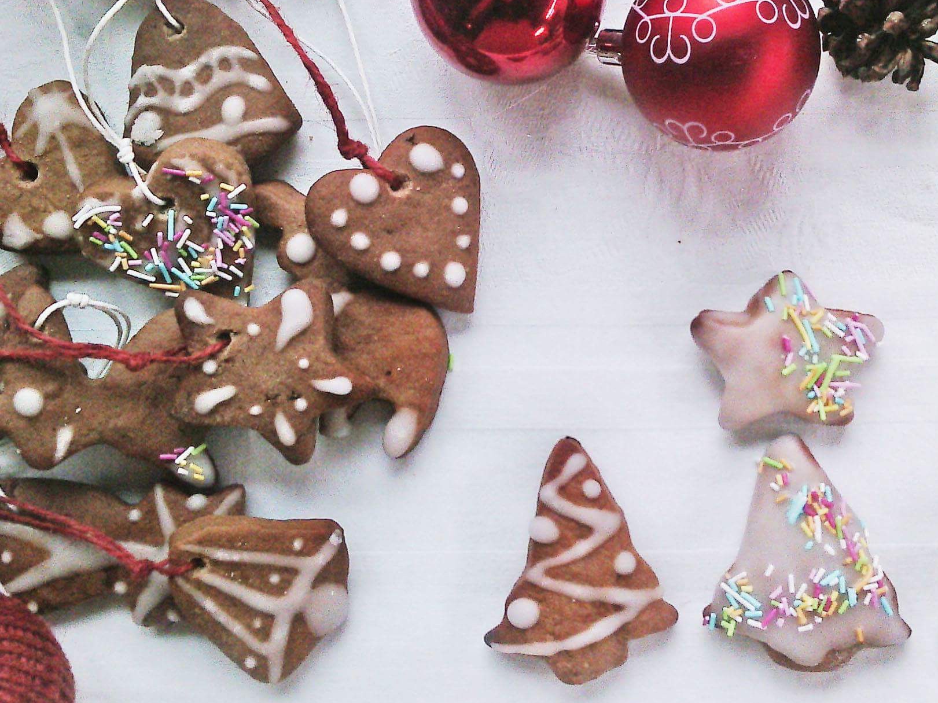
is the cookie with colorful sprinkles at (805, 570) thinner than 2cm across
No.
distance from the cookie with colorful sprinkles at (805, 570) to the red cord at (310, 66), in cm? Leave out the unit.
21.1
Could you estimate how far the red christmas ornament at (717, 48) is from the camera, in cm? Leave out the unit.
44.8
